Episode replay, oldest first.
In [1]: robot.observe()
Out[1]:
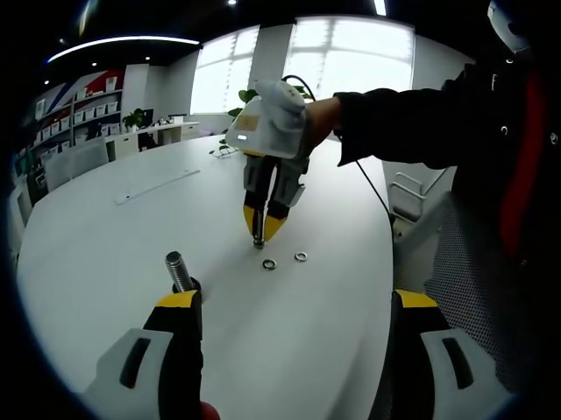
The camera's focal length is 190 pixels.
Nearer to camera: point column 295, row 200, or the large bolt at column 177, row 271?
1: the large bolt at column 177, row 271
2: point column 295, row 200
1
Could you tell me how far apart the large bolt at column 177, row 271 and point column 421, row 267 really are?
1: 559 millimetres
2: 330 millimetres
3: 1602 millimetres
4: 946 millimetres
2
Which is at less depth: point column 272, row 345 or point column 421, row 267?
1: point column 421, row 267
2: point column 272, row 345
2
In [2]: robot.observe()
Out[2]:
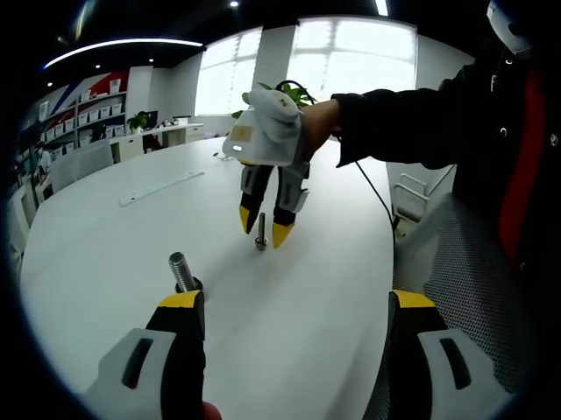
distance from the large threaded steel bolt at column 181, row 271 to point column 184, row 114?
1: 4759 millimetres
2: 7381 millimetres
1
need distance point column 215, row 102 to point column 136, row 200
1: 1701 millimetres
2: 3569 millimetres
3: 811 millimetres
2
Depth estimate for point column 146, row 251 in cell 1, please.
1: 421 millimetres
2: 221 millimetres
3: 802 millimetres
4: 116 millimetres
2
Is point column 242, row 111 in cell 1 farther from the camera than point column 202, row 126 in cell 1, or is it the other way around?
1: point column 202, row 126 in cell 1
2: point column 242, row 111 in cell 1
1
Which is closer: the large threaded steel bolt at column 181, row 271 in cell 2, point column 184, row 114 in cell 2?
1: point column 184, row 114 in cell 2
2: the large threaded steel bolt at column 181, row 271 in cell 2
2
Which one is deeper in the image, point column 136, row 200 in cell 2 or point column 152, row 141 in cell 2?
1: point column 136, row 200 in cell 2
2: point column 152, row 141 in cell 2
2
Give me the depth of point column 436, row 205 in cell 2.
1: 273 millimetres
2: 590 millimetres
1
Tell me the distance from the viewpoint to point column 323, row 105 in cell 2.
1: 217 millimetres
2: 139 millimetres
1
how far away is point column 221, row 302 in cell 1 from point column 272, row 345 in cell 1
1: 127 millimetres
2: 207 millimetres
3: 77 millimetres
3
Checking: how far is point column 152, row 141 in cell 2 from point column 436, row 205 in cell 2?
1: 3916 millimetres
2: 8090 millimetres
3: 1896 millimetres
1
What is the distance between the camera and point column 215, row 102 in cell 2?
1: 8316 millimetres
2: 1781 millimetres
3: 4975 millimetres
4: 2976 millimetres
4
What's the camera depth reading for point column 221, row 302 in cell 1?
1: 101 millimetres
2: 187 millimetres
2
